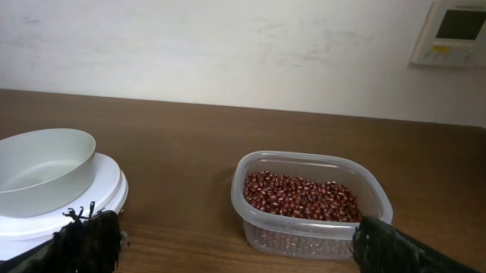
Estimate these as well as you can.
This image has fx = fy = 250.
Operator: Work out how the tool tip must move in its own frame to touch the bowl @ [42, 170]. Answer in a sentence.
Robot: In the end effector's own frame, reaching the bowl @ [42, 170] takes a move of 25.3 cm left, 9.7 cm down and 19.0 cm forward.
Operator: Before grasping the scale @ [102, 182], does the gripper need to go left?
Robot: Yes
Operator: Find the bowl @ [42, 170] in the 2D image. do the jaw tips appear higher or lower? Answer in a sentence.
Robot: The jaw tips are lower in the 2D image.
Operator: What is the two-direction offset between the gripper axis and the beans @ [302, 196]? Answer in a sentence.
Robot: It's 7.0 cm right and 10.9 cm down in the gripper's frame.
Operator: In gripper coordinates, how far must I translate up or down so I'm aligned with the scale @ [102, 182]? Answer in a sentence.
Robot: In the gripper's frame, the vertical correction needed to align with the scale @ [102, 182] is 10.6 cm down.
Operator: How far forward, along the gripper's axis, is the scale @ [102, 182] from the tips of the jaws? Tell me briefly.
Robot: Approx. 17.8 cm.
